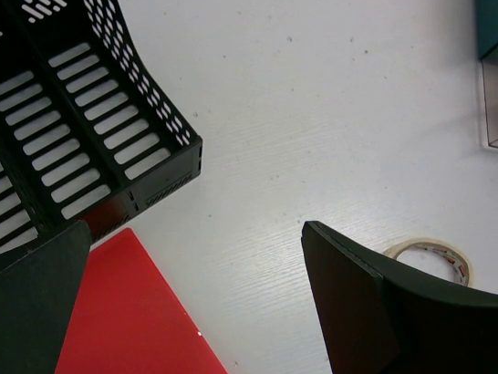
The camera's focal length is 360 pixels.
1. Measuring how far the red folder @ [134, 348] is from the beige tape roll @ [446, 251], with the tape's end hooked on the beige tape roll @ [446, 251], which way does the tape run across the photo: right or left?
left
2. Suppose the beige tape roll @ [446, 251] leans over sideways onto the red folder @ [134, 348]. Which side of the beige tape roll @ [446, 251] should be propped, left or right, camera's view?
left
